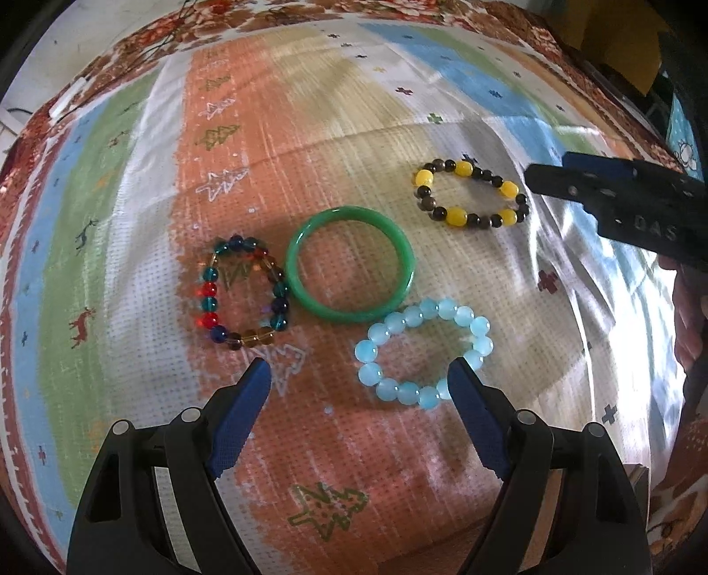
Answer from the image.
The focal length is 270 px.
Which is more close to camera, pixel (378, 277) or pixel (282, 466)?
pixel (282, 466)
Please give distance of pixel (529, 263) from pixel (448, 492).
about 153mm
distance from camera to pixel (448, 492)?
about 109mm
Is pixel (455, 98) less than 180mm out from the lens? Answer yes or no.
no
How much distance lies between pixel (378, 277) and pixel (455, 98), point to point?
about 239mm
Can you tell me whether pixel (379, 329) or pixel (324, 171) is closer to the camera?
pixel (379, 329)
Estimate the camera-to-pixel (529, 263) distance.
about 162mm
